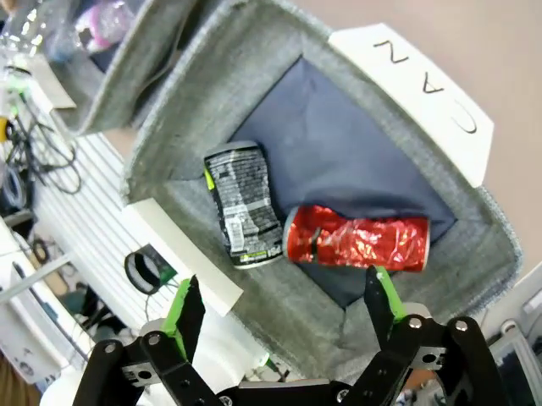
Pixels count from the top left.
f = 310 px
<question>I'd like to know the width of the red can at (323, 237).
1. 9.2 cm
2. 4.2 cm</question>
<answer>2</answer>
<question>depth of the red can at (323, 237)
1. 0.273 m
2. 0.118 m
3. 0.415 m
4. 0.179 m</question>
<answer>1</answer>
